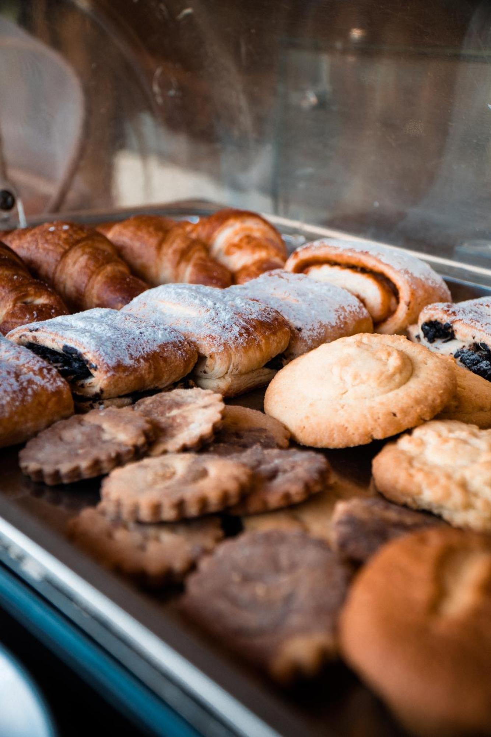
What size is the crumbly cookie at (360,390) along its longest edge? 9.4 cm
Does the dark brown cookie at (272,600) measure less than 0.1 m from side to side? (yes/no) Yes
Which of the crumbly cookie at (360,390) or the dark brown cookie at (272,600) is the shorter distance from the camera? The dark brown cookie
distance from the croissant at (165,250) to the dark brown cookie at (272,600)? 36.9 cm
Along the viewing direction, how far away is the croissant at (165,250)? 64.1 cm
